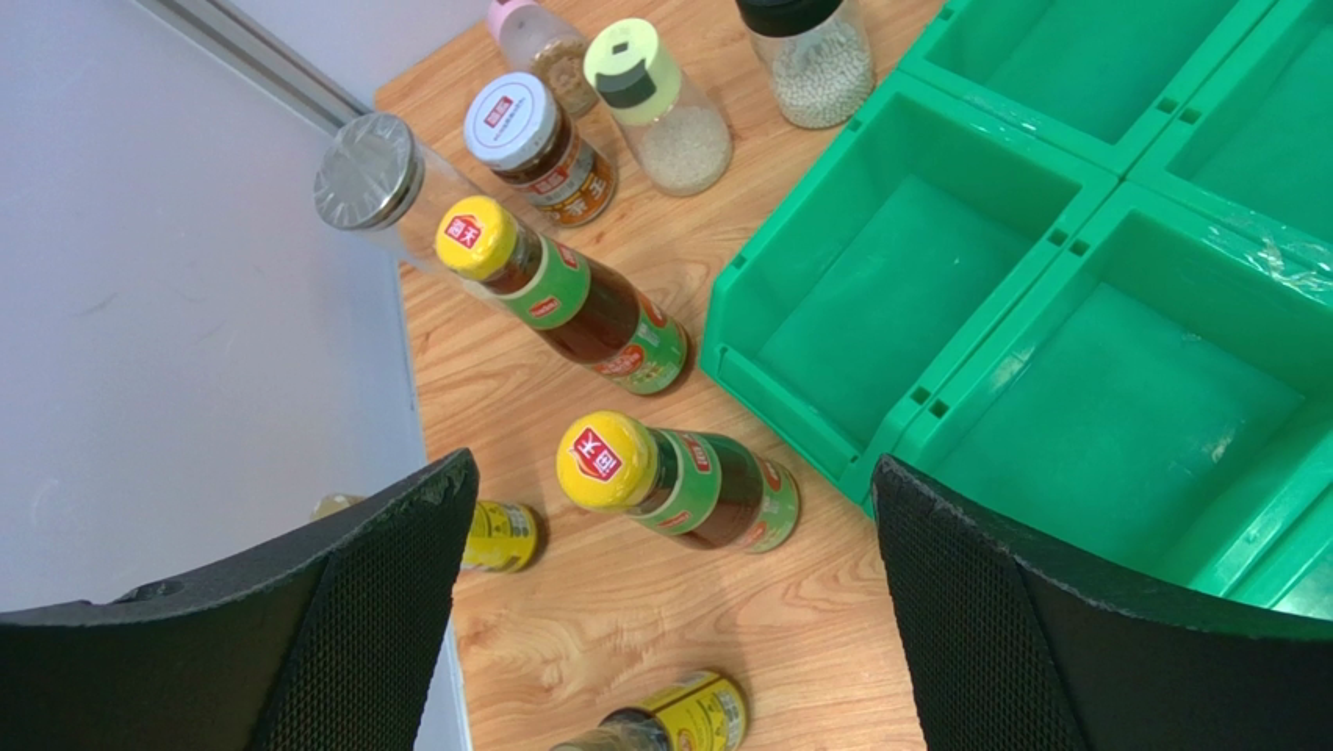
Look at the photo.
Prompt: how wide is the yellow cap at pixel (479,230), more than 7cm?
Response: No.

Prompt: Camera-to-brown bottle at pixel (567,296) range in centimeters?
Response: 30.6cm.

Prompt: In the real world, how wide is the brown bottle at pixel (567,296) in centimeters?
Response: 4.2cm.

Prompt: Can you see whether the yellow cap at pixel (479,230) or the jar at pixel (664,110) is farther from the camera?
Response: The jar.

